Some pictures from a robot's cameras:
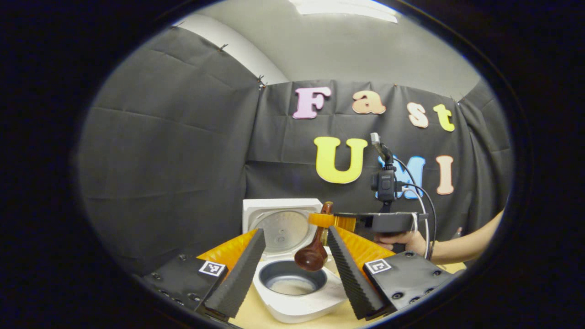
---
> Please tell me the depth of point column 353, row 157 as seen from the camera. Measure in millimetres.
around 858 millimetres
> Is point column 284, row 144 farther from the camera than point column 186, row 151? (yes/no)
yes
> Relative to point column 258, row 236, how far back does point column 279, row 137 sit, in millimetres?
around 905 millimetres
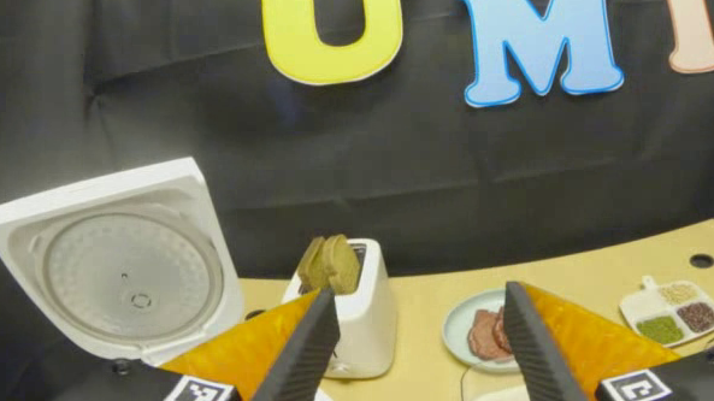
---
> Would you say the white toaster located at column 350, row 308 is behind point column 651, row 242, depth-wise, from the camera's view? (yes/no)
no
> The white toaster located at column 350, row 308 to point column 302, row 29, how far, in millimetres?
around 599 millimetres
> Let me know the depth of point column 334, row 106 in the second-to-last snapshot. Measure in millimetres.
around 966 millimetres
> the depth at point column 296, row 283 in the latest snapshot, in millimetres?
around 566 millimetres
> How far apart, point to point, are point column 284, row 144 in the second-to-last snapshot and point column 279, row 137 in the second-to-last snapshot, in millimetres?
around 77 millimetres
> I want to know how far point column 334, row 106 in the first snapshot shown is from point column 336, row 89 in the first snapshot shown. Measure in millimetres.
around 198 millimetres
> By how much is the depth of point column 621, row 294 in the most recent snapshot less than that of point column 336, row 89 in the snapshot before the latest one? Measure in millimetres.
431 millimetres
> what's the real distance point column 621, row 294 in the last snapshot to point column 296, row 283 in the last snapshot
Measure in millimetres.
around 551 millimetres
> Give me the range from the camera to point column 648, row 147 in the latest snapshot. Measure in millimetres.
around 646 millimetres
